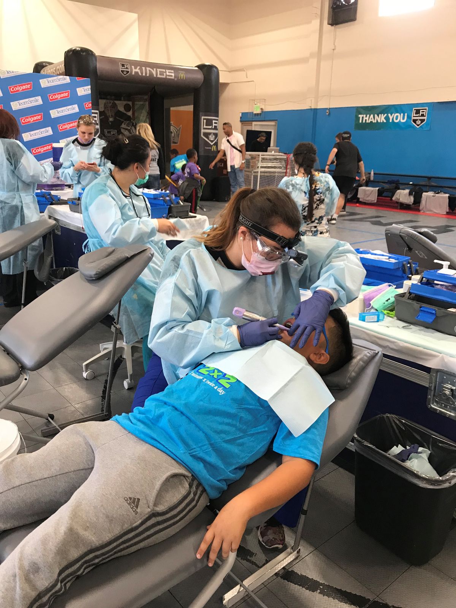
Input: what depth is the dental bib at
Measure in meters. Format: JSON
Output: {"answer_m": 1.78}
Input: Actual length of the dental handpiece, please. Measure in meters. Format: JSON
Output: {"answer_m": 0.18}
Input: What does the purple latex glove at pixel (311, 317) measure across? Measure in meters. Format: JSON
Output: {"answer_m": 0.10}
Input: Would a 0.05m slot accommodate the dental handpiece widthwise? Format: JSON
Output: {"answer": true}
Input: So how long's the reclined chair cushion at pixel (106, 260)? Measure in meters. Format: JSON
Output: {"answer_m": 0.24}
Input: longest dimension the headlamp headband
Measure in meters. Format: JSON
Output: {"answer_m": 0.25}
